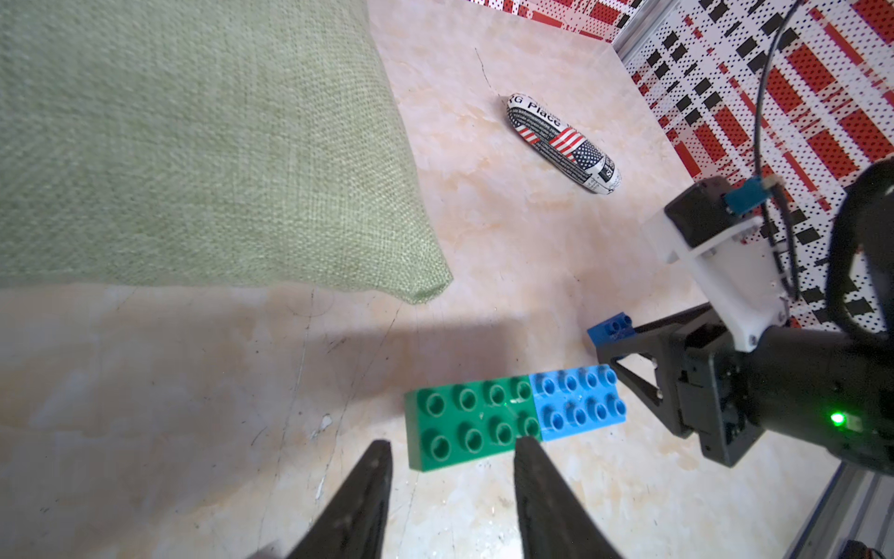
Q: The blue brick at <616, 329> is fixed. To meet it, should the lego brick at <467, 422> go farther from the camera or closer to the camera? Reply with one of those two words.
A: farther
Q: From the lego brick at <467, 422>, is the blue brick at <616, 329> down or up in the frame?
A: up
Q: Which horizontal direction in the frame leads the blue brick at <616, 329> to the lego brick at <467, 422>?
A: left
